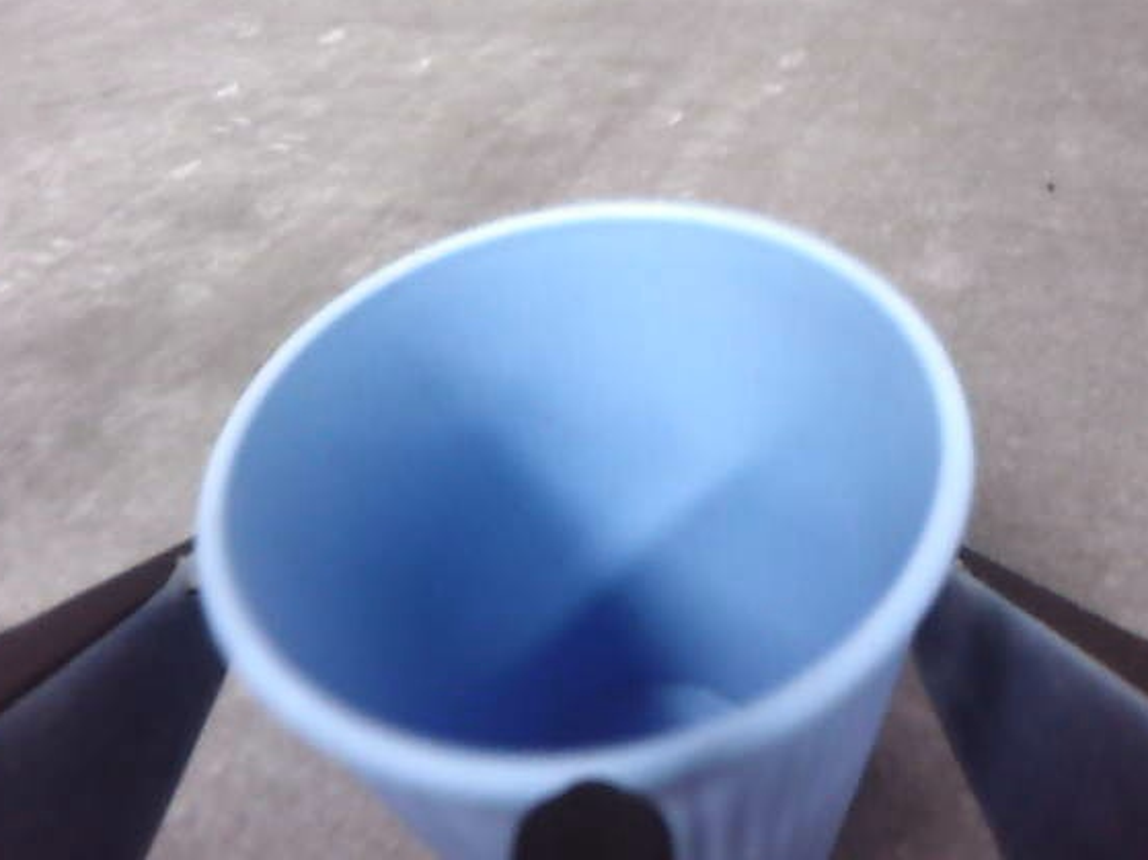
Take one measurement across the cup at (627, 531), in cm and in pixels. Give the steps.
True span ≈ 7.4 cm
Endpoints: (198, 531), (962, 531)
Apparent span = 962 − 198 = 764 px
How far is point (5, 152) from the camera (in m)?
0.464
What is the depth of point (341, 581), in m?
0.115
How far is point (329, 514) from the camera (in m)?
0.115
